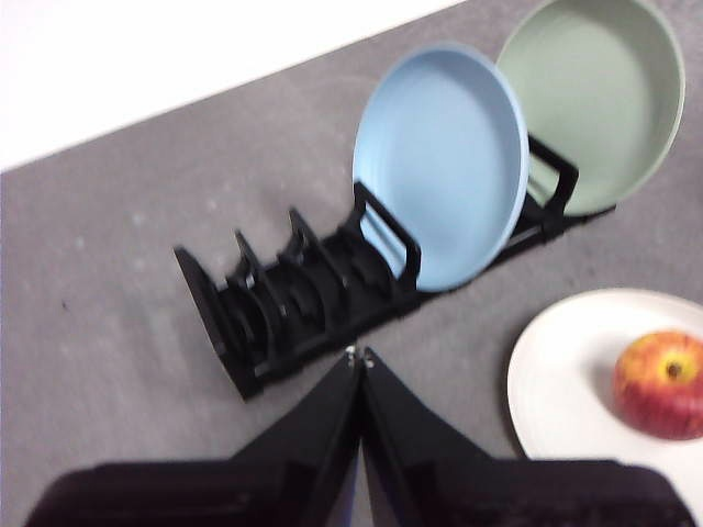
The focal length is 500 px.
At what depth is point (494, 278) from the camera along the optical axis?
46.8cm

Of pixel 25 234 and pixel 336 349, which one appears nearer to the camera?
pixel 336 349

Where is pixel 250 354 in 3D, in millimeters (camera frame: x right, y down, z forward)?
(-89, 73, 407)

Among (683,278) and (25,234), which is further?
(25,234)

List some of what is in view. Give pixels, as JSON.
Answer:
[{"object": "rack", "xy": [287, 309]}]

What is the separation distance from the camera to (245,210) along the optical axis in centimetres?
55.8

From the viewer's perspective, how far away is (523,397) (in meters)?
0.38

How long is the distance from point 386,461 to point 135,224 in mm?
541

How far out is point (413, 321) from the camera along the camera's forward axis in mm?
445

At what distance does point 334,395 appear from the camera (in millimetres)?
102

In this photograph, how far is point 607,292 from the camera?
42.6 cm

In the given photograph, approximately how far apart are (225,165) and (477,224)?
0.35 metres

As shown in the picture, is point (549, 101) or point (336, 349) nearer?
point (336, 349)

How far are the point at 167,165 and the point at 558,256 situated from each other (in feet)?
1.53

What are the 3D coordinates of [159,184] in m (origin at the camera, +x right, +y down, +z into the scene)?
(-0.239, -0.095, 0.598)

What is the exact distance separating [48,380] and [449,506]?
0.48m

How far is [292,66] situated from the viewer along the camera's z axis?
2.494 feet

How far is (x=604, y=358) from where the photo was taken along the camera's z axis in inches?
15.68
